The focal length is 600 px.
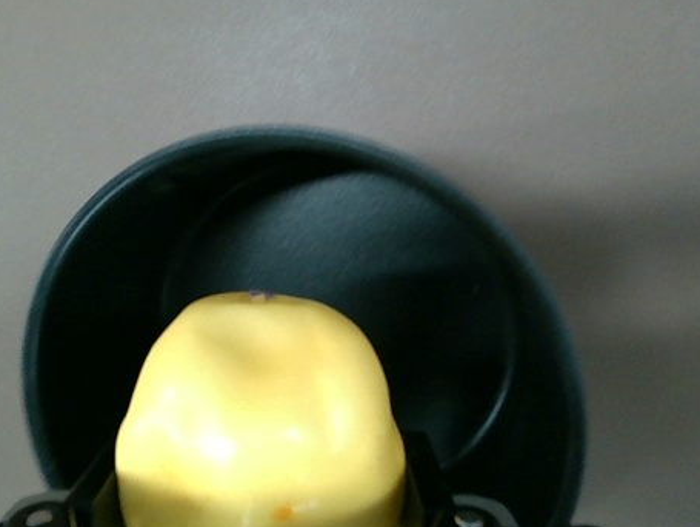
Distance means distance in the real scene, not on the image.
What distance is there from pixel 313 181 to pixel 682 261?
14.3 centimetres

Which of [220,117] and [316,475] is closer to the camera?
[316,475]

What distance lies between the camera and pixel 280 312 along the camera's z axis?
14.5 centimetres

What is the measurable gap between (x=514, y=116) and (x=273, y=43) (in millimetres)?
100

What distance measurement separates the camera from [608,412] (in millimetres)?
243

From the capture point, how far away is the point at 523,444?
21.3 centimetres

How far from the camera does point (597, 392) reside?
242 millimetres

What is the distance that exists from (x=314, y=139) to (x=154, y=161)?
0.046 meters

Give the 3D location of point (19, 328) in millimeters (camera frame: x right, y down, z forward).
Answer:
(-163, 32, 284)

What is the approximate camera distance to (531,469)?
197 millimetres

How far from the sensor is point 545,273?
235 millimetres

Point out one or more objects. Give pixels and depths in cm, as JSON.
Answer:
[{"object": "pot", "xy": [434, 270], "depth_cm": 23.8}, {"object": "potato", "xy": [260, 464], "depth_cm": 12.6}]

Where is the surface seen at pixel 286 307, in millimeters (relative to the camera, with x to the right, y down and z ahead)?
(-16, 11, 146)

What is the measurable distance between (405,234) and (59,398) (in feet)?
0.450

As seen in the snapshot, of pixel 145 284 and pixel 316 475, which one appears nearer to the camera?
pixel 316 475

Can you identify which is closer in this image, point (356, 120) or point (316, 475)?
point (316, 475)

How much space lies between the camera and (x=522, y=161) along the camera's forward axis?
22.9cm

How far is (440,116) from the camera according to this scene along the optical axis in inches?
9.09
